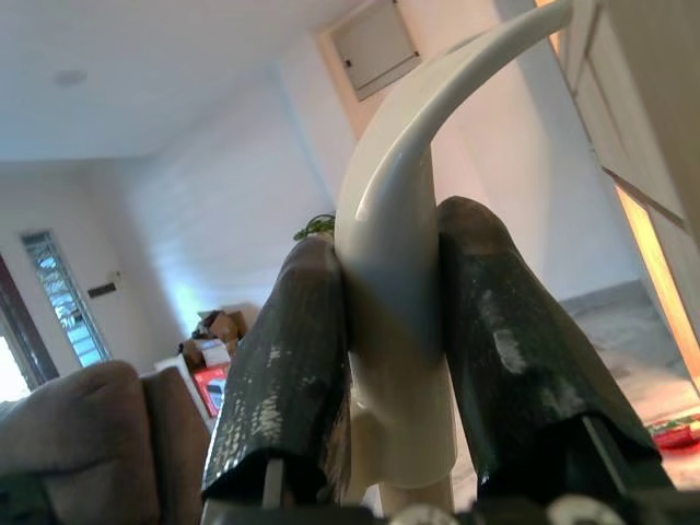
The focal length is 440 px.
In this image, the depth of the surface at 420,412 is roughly 91 mm.
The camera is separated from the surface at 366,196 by 74 mm.
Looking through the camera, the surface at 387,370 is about 86 mm away.
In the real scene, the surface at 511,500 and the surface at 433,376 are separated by 34 mm, point to point.
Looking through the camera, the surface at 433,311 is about 82 mm away.
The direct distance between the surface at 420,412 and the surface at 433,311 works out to 24 mm.
